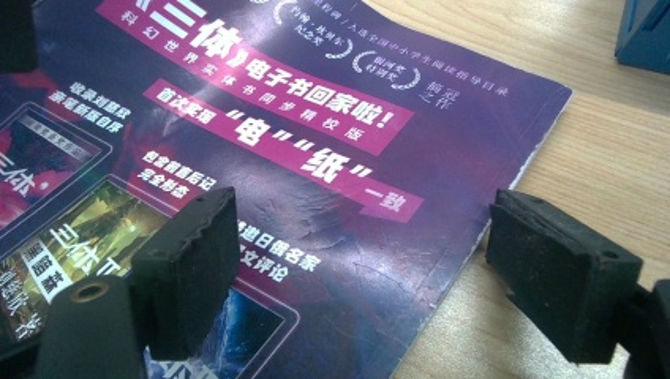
Is point column 526, row 270 or is point column 512, row 313 the farther one from the camera?
point column 512, row 313
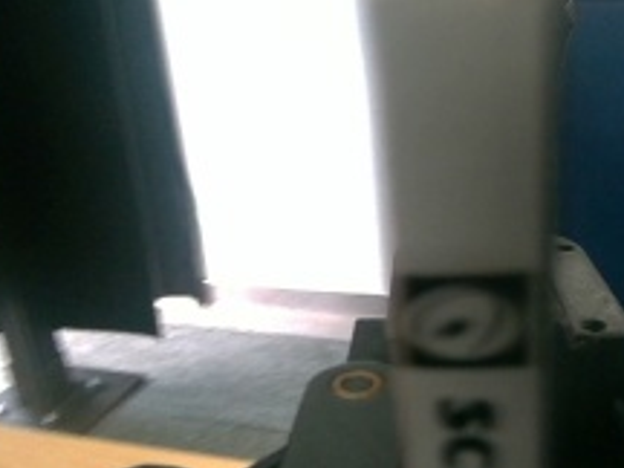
Is point column 365, row 460 or is point column 30, row 247 the farther one from the camera?
point column 30, row 247
